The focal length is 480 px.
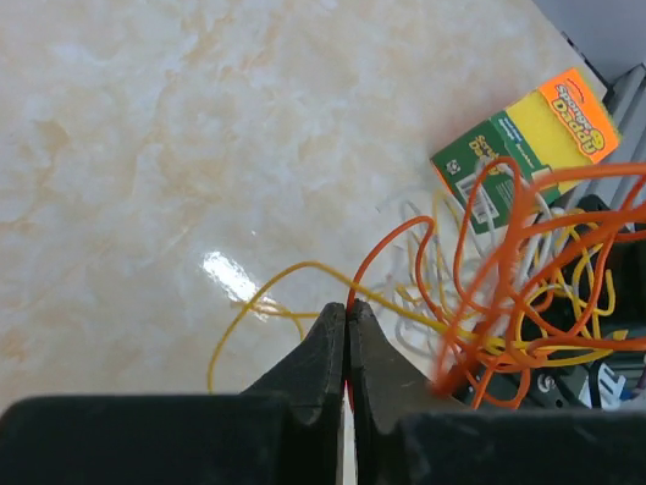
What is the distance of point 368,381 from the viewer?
8.4 cm

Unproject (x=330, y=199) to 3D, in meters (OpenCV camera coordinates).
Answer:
(0.005, -0.029, 0.323)

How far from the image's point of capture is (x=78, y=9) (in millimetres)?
289

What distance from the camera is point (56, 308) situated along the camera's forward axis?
244 millimetres

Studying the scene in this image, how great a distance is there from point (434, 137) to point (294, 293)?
0.17 meters

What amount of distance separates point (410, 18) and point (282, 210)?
0.21 metres

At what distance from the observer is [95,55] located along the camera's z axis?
285 millimetres

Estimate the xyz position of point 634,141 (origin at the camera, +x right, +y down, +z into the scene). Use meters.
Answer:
(0.325, -0.106, 0.481)

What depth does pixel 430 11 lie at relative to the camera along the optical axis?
409 millimetres

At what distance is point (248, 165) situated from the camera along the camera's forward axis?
0.31 metres

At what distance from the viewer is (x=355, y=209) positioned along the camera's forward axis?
32.9 centimetres

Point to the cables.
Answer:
[547, 253]

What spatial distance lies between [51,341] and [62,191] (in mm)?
79

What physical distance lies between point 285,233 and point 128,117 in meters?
0.11

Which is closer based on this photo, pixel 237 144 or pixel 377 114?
pixel 237 144

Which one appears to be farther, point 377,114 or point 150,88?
point 377,114

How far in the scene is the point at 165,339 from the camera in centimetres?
26.0
